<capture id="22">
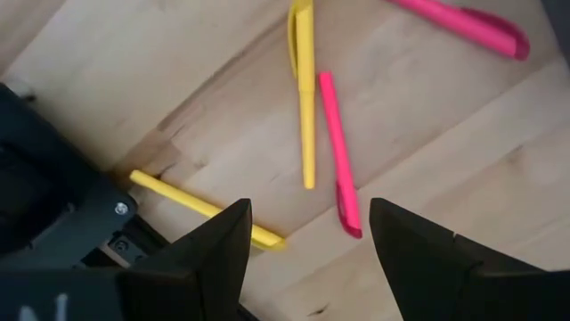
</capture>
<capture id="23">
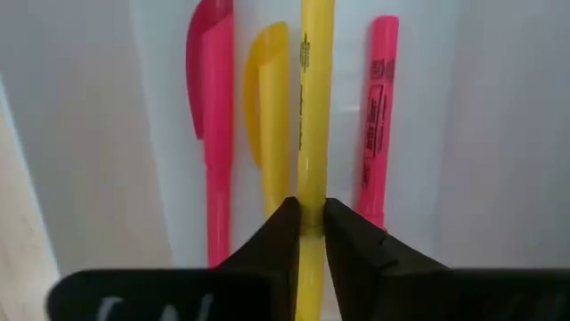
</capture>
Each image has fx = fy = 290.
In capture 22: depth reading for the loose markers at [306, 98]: 0.20 metres
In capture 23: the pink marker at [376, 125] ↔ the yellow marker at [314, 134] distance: 0.03 metres
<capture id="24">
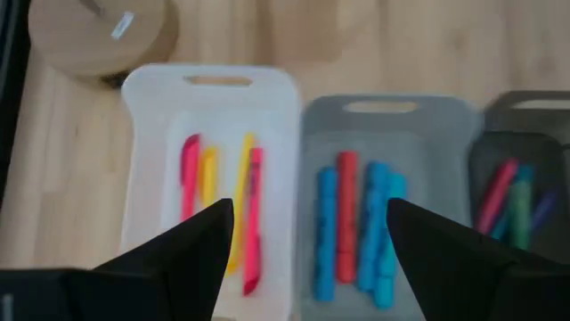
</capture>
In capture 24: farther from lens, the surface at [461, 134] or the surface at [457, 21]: the surface at [457, 21]
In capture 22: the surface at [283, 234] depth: 0.25 metres
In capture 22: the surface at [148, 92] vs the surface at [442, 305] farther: the surface at [148, 92]
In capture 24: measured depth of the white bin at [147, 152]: 0.25 metres
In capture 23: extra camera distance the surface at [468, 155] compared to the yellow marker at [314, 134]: 0.03 metres
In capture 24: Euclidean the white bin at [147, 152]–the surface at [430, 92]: 0.28 metres
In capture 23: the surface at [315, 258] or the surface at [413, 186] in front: the surface at [315, 258]
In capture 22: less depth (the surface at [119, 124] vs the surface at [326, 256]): the surface at [119, 124]
